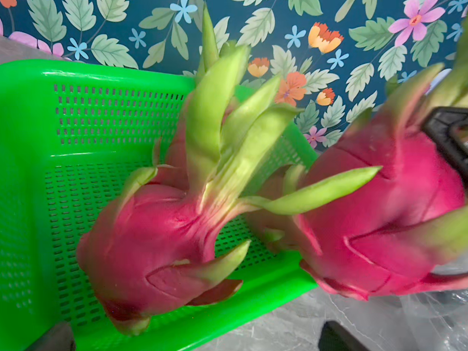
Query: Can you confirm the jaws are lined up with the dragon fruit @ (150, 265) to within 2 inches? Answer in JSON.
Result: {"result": true}
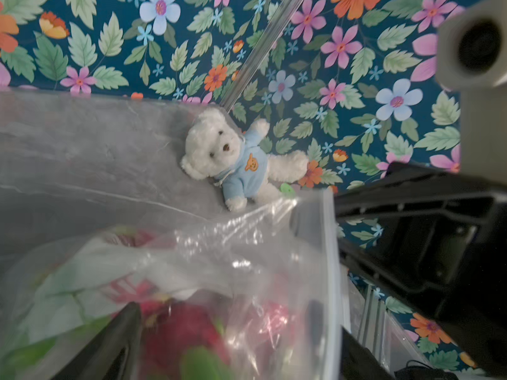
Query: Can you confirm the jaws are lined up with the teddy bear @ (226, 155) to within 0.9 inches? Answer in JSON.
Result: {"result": false}
